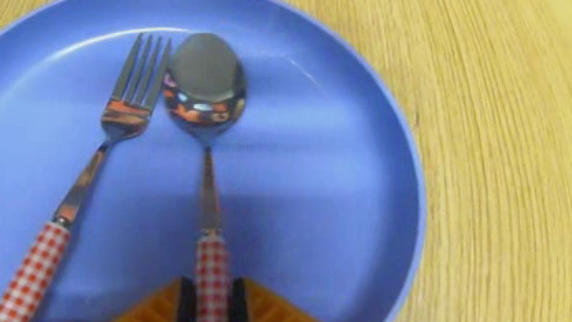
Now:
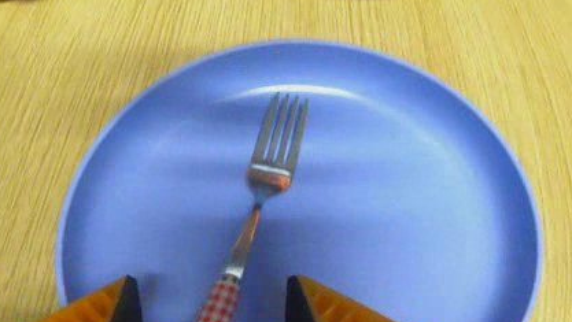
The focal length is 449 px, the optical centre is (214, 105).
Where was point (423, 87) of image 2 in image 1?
[295, 26]
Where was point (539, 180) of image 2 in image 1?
[440, 133]
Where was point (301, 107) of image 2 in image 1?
[164, 46]
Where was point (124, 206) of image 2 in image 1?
out of view
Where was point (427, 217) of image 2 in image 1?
[295, 164]
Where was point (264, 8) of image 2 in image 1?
out of view
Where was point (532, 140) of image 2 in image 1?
[434, 89]
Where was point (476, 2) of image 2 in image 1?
out of view
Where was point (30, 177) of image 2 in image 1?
out of view
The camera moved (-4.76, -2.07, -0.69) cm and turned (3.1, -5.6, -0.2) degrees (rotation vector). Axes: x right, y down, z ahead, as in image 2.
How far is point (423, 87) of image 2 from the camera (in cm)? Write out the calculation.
In image 1: (295, 26)
Lens distortion: too large to triangulate
Depth by eye: about 21.1 cm
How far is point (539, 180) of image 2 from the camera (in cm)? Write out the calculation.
In image 1: (440, 133)
Lens distortion: too large to triangulate
Depth by eye: about 19.7 cm
